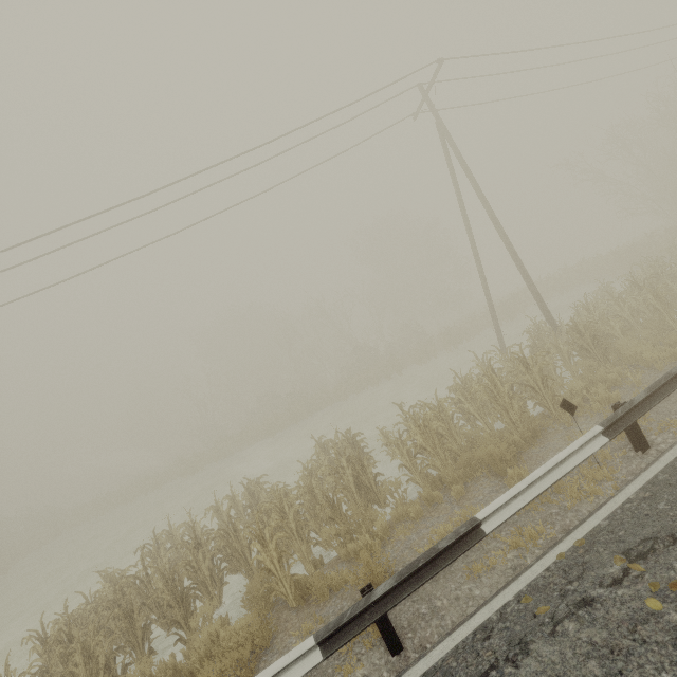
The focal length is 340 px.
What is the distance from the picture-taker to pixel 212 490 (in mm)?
21828

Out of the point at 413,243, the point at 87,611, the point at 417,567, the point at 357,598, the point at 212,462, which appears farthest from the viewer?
the point at 413,243

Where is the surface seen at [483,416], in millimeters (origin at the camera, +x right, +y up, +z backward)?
(3951, -2112, -9195)

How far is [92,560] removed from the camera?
19.7 meters

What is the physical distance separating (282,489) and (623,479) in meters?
6.92

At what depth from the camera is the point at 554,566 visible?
4215mm

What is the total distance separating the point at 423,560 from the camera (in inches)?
170

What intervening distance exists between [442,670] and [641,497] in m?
3.41

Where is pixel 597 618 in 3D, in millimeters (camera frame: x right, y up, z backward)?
(2589, -2801, -3389)

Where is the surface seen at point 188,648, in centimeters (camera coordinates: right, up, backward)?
(-281, -584, -636)

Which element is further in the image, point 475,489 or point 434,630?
point 475,489

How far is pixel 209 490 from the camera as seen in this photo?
22.1 meters

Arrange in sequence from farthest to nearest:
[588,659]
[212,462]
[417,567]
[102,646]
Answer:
[212,462], [102,646], [417,567], [588,659]

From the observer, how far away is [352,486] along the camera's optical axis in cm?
858

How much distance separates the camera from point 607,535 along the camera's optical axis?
4.25 meters

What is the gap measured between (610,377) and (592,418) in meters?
1.58

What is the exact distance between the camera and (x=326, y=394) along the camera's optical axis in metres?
30.3

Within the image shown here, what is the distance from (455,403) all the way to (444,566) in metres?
6.72

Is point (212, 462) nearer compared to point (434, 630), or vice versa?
point (434, 630)

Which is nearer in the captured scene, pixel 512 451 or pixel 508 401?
pixel 512 451

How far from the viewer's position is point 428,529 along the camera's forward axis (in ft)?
21.1
